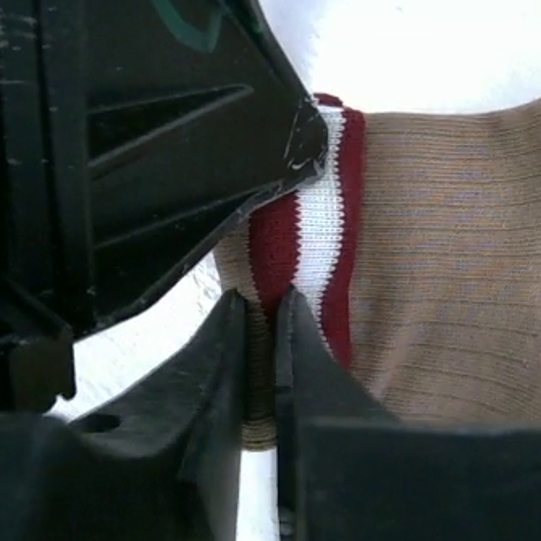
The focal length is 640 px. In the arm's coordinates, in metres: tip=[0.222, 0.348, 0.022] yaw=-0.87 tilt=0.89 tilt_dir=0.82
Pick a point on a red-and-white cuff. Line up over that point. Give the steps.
Red-and-white cuff: pixel (301, 233)
Spot straight below the gripper: (273, 303)
Offset right in the image ≈ 0.010 m
Offset up in the image ≈ 0.018 m
Image right, in the arm's axes = (cos(yaw), sin(yaw)) = (cos(-0.87), sin(-0.87)) = (0.645, -0.764)
Image up, in the arm's axes = (-sin(yaw), cos(yaw)) = (0.764, 0.645)
Move = offset right * image right + offset up * image up = 0.010 * (0.645, -0.764) + 0.018 * (0.764, 0.645) = (0.020, 0.004) m
Goal = tip + move = (0.222, 0.348) + (0.020, 0.004) = (0.242, 0.352) m
Length of the move = sqrt(0.020^2 + 0.004^2) = 0.02040 m
Already lined up (within 0.02 m)? 0.02040 >= 0.02, so no
